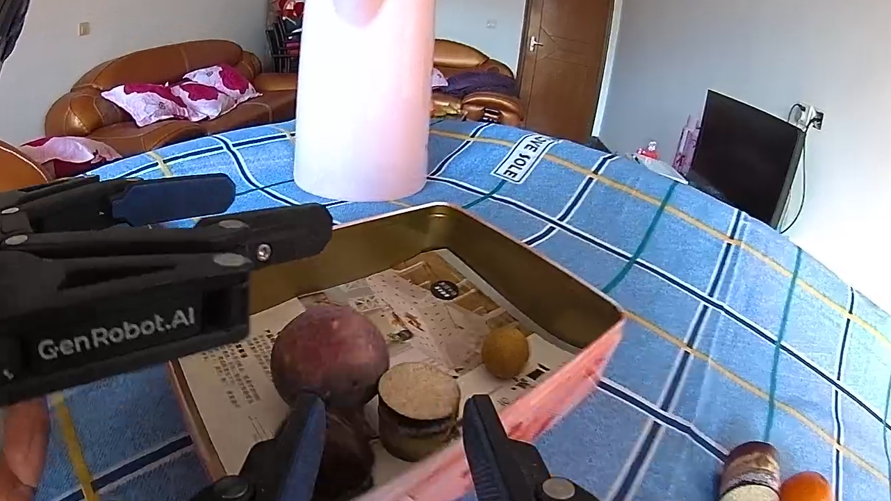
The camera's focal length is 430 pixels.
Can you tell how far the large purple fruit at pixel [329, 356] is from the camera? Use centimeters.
I'd say 16 cm.
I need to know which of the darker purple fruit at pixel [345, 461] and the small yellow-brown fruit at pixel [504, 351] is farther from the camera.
I'd go with the small yellow-brown fruit.
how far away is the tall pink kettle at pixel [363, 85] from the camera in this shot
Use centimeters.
Depth: 33 cm.
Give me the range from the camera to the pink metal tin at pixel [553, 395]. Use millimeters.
Close to 161 mm.
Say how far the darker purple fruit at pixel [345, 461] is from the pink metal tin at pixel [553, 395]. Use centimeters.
The distance is about 9 cm.
